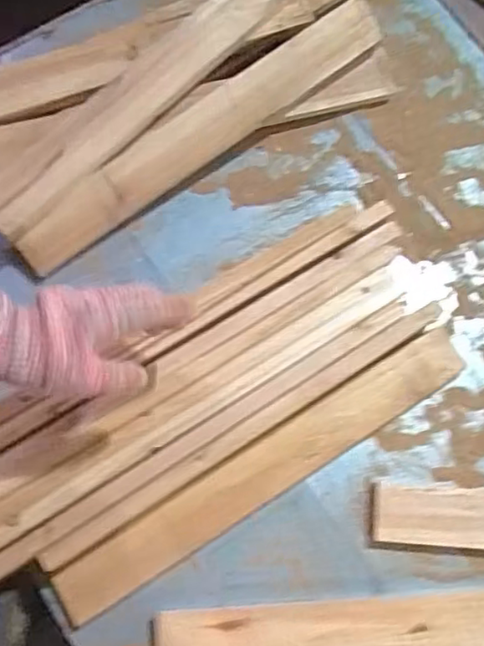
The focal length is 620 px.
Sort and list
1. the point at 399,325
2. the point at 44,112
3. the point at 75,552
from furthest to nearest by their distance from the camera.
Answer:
the point at 44,112
the point at 399,325
the point at 75,552

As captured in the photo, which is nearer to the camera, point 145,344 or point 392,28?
point 145,344

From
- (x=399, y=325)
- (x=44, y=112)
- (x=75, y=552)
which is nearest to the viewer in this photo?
(x=75, y=552)

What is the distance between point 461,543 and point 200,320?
1.147 ft

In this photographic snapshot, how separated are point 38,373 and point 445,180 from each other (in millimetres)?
531

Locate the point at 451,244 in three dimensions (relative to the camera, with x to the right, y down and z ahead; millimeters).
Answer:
(245, -91, 725)

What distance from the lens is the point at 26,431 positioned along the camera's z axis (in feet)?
1.981

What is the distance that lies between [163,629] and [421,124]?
0.646 m

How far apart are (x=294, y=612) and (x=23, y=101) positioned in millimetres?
632

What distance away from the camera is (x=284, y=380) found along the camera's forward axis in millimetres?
619

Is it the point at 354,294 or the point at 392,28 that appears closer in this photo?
the point at 354,294

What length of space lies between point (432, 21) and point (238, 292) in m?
0.448

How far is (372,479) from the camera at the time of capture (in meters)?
0.653

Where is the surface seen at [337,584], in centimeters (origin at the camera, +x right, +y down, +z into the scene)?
(9.8, 27.0, 62.5)

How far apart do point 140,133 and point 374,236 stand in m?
0.285

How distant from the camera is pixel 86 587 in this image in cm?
60.6

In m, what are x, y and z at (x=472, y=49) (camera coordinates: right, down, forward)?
(0.288, -0.340, 0.787)

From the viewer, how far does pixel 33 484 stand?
0.588 metres

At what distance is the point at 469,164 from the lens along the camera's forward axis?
0.754 m

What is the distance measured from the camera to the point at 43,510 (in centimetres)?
58.1

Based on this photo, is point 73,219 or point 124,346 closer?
point 124,346

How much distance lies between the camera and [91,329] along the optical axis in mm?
481

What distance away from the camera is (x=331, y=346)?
630mm
